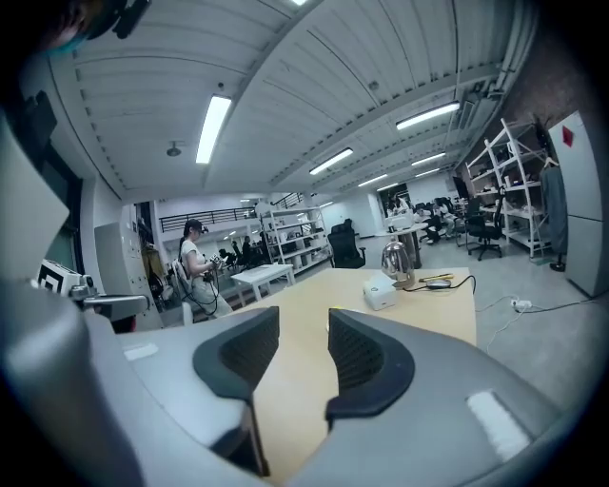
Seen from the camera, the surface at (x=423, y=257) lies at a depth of 252.1 cm.
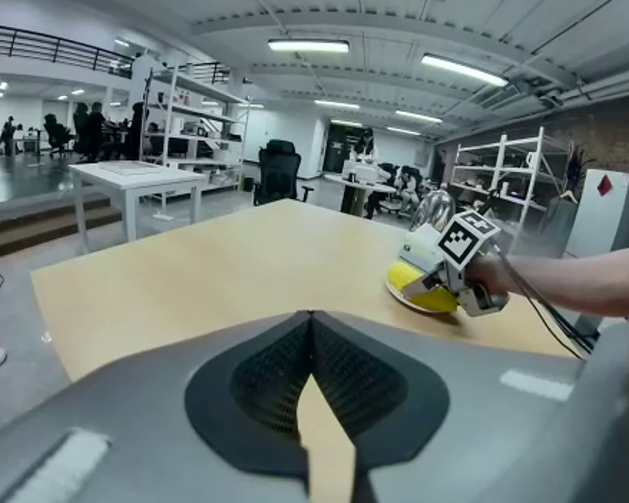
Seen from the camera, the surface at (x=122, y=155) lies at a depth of 250.0 cm.
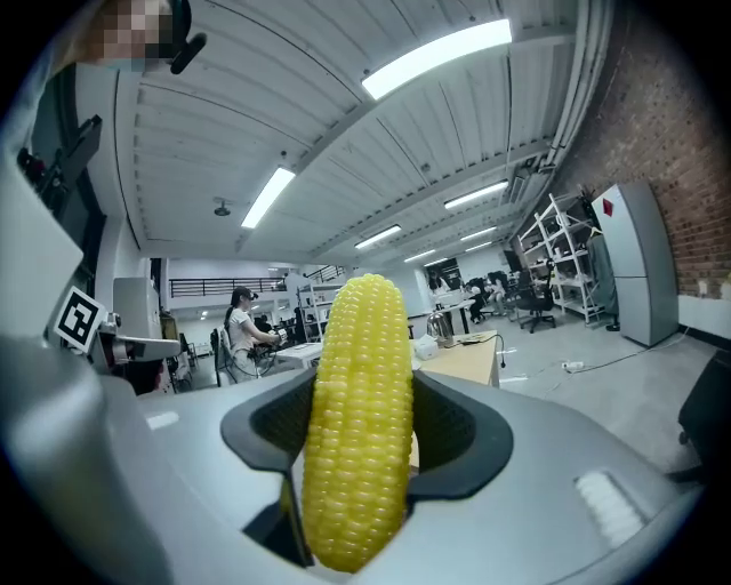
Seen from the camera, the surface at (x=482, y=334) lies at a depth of 93.0 cm.
